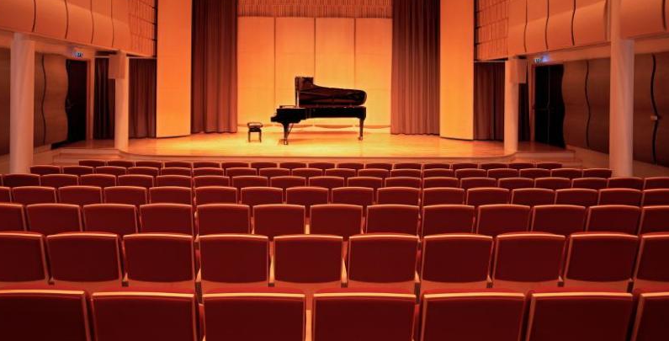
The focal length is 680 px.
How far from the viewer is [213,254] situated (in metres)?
4.30

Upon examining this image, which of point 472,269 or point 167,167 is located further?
point 167,167

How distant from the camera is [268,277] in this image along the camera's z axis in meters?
4.46

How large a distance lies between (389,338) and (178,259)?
6.13 feet

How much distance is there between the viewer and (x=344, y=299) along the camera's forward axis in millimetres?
2850

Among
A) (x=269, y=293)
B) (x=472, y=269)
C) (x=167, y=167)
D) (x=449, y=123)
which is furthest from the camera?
(x=449, y=123)

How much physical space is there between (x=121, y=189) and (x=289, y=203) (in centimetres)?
172

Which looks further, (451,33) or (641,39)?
(451,33)

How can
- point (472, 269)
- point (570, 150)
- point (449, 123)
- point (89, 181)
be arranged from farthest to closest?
1. point (449, 123)
2. point (570, 150)
3. point (89, 181)
4. point (472, 269)

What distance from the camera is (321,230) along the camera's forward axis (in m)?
5.67

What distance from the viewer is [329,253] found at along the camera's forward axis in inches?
170

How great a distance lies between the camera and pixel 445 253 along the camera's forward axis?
14.4 feet

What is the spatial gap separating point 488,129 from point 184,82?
29.2ft

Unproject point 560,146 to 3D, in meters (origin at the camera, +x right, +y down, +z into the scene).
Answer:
(5.83, -0.61, 17.70)

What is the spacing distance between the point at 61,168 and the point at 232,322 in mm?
7527

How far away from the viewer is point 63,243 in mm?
4239

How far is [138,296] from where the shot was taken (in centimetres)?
284

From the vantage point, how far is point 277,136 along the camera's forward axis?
19.6 m

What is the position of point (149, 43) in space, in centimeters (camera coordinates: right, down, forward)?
(-489, -335, 1772)

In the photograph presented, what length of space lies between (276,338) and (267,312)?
139 millimetres

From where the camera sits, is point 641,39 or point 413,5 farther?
point 413,5

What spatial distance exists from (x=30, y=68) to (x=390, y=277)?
9086mm

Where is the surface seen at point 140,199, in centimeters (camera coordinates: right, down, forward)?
(-197, 30, 685)
